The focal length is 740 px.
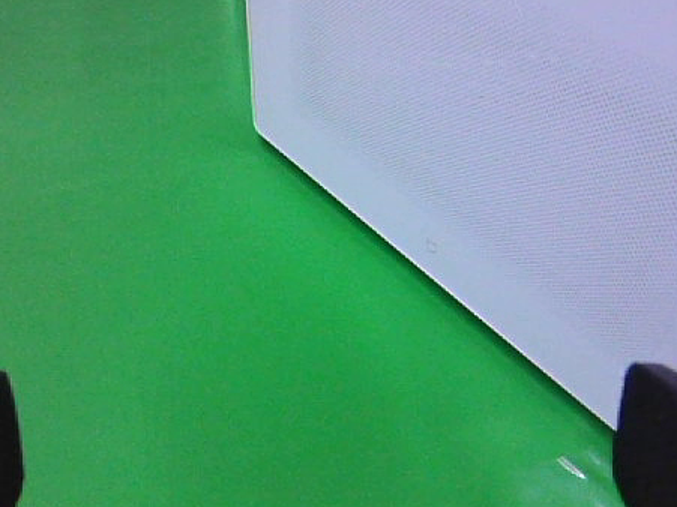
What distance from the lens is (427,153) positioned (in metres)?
0.409

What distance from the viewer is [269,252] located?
48.8 centimetres

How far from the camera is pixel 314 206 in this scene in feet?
1.697

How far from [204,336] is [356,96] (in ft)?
0.553

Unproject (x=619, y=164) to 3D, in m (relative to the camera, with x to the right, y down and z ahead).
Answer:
(0.117, -0.037, 0.313)

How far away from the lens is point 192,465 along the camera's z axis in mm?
390

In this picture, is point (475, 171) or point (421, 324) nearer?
point (475, 171)

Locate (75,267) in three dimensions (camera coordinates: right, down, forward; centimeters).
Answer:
(-17.0, 0.9, 47.6)

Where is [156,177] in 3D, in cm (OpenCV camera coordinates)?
(-13.2, -5.5, 53.3)

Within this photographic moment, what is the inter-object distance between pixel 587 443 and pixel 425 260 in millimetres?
138

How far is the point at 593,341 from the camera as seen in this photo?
0.381 meters

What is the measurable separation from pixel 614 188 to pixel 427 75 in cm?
11.1

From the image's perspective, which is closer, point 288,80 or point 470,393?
point 470,393

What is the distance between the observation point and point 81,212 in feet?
1.673

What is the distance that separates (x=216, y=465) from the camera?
0.390 meters

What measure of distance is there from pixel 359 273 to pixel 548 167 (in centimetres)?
16.6

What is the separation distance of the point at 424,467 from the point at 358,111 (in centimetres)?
20.4

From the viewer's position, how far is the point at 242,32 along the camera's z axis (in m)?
0.659

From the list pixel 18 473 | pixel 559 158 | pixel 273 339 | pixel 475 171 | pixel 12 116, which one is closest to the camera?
pixel 18 473

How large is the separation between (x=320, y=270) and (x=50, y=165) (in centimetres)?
22.3

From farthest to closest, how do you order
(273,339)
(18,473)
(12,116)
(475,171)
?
(12,116)
(273,339)
(475,171)
(18,473)

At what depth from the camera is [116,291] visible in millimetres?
464

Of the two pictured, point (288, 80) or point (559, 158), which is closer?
point (559, 158)
